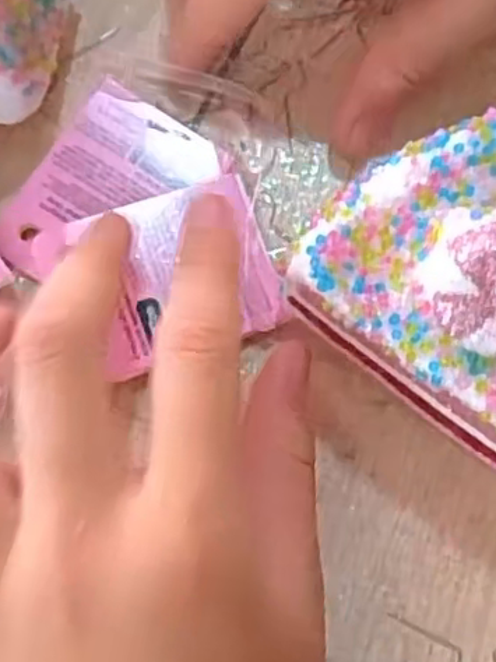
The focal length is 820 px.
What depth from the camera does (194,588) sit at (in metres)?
0.148

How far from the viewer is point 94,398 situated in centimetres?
16.1

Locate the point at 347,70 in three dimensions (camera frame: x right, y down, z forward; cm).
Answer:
(2.9, -7.7, 24.1)

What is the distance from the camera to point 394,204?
0.576ft

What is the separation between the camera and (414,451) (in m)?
0.215

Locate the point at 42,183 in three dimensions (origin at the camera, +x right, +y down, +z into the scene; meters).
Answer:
(-0.057, -0.041, 0.227)

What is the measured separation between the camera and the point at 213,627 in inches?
5.89

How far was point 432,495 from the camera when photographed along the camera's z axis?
0.212m

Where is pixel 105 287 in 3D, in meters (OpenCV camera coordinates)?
(-0.031, -0.010, 0.180)

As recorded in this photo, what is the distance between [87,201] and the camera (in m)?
0.226

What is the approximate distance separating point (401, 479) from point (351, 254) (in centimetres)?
6.9

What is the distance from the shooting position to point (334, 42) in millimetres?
243

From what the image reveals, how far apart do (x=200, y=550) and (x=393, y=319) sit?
0.062 m

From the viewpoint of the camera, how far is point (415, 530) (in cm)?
20.9
